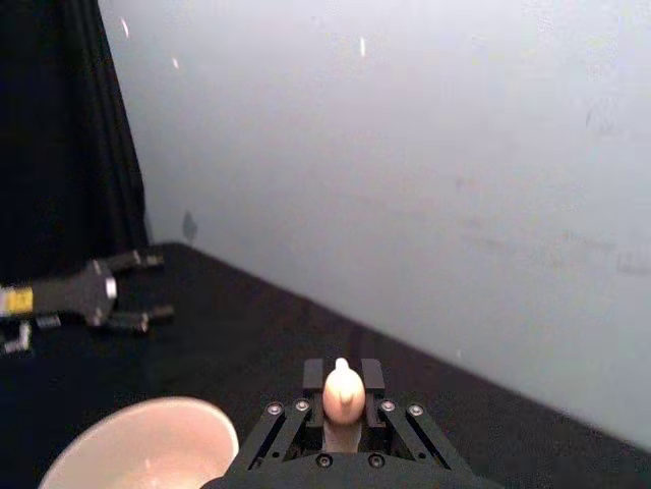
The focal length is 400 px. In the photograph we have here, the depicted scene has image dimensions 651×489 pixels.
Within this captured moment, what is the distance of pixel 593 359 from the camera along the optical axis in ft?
1.229

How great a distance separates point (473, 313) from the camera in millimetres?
451

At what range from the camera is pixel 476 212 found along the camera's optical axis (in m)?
0.415

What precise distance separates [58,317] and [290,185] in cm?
34.4

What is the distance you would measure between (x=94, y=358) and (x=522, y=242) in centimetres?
53.9

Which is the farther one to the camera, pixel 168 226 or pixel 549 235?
pixel 168 226

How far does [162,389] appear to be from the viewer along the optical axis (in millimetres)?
470

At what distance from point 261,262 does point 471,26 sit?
0.488 m

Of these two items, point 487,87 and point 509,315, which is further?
point 509,315

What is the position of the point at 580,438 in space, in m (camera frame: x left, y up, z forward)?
(-0.237, -0.179, 0.366)

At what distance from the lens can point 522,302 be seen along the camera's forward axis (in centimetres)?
40.8

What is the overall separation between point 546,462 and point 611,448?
0.060 meters

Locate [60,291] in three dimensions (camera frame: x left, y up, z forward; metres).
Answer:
(0.256, -0.046, 0.386)

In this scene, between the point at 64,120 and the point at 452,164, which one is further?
the point at 64,120

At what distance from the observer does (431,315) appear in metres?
0.492

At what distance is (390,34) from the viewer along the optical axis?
1.390ft

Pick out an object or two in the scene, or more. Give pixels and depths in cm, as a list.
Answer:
- dark curtain (71,133): 91.1 cm

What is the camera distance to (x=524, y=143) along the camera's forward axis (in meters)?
0.364
